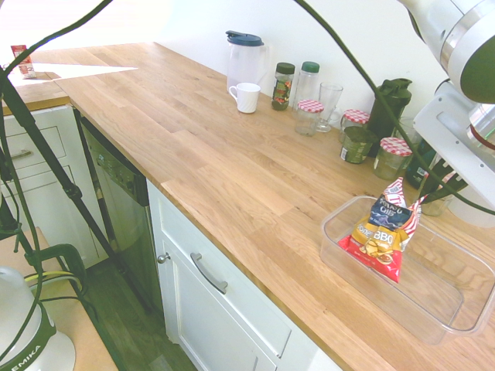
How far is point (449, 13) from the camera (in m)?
0.306
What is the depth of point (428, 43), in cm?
34.9
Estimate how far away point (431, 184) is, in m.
0.482
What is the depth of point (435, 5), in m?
0.326
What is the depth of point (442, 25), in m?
0.312
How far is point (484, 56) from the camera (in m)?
0.265
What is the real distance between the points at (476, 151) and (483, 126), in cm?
5.3
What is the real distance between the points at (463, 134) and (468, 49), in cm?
17.6
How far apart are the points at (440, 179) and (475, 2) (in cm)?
25.9
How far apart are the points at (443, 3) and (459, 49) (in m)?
0.068
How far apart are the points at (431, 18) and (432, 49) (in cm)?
3.3
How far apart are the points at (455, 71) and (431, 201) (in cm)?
25.5
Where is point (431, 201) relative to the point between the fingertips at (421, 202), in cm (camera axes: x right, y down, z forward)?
-0.2, -0.4, -3.0
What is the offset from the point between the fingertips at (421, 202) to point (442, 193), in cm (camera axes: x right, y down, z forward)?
0.2, -1.8, -5.1
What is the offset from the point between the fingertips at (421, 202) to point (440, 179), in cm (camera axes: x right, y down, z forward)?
-0.2, -3.9, -5.4
